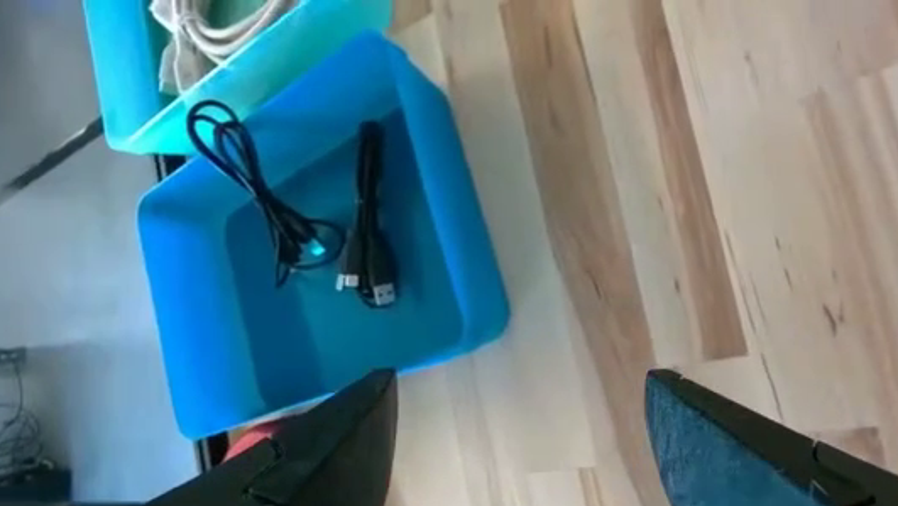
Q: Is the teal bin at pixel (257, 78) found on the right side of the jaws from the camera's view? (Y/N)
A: N
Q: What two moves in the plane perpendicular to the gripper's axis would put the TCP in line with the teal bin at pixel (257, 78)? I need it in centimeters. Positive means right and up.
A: -16.2, 7.7
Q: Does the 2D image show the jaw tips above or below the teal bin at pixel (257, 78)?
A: below
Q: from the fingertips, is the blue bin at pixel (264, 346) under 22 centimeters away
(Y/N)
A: N
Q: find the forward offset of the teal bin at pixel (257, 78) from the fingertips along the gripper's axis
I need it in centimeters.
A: 31.3
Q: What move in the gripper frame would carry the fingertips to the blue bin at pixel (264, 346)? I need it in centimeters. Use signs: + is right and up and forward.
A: -18.0, -12.2, 30.4
